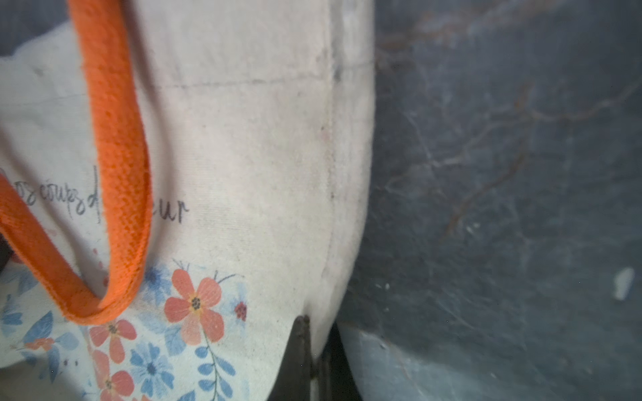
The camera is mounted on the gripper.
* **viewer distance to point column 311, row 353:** 7.5 cm
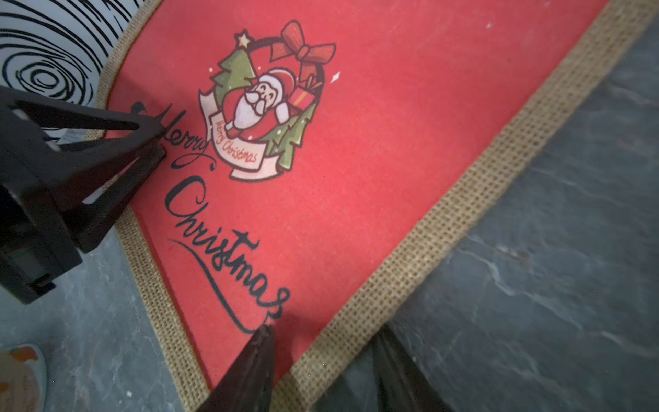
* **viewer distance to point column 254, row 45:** 15.9 cm
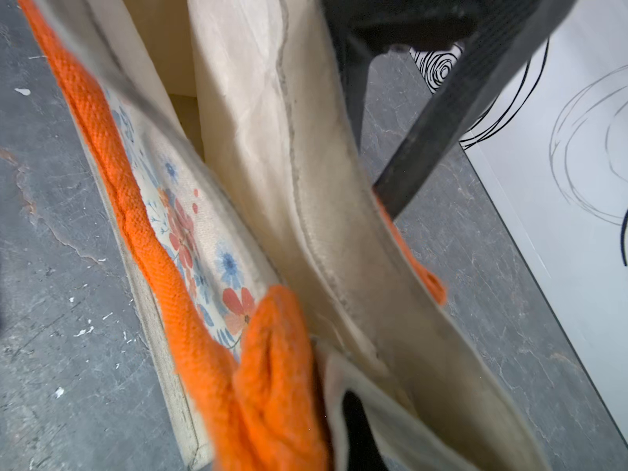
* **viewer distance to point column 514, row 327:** 38.3 cm
